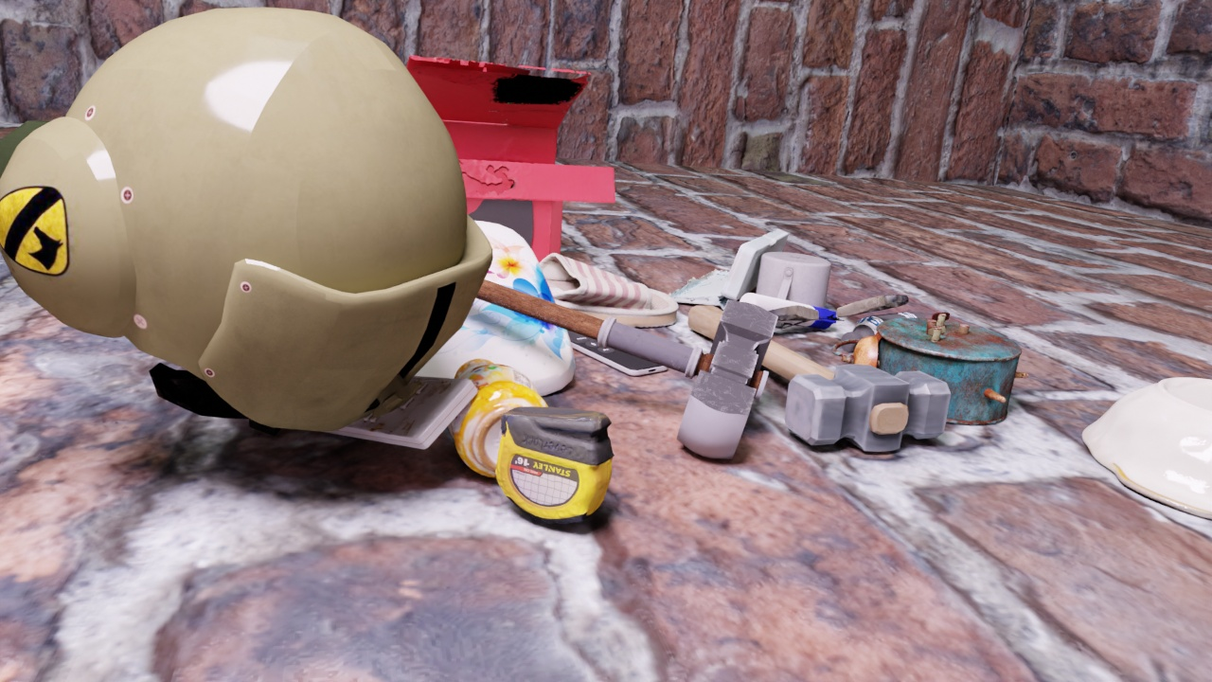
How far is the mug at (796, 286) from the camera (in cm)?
99.1
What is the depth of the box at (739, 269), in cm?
108.5
